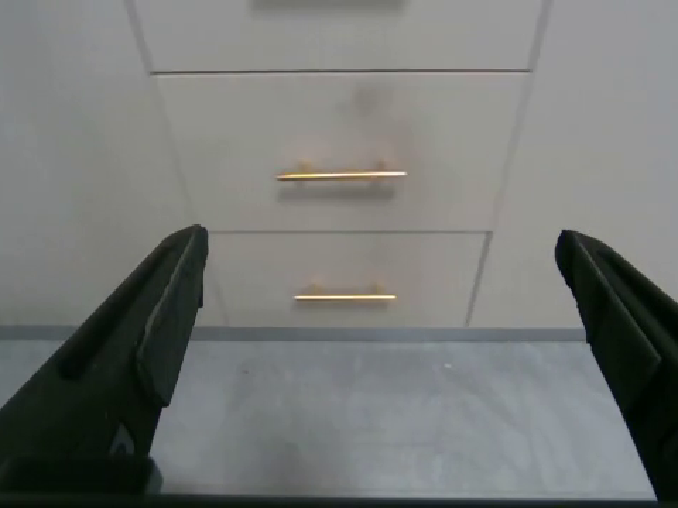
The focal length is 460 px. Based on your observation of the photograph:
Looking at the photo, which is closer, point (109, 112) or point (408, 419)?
point (109, 112)

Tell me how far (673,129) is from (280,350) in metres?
0.673

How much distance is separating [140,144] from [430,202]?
364 mm

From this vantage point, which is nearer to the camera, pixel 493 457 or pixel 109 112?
pixel 109 112

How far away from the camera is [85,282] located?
74.4 centimetres

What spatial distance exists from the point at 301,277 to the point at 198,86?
0.315m

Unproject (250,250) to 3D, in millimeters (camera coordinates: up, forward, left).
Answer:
(5, 675, 128)

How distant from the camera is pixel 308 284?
72.3 centimetres

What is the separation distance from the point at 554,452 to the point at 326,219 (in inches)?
20.25

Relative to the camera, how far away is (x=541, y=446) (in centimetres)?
72.6

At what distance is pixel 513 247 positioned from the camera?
648 millimetres

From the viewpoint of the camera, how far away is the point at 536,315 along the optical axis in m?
0.758

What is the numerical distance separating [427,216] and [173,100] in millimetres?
339

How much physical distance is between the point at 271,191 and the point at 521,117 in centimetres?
31.2

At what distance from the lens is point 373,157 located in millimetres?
555

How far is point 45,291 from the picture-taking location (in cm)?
76.2

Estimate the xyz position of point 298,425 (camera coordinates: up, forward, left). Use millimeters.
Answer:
(-284, 768, 67)

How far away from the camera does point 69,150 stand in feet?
1.861

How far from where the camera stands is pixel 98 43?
0.474m

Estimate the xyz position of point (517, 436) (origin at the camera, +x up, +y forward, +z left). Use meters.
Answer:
(-0.296, 0.739, -0.289)
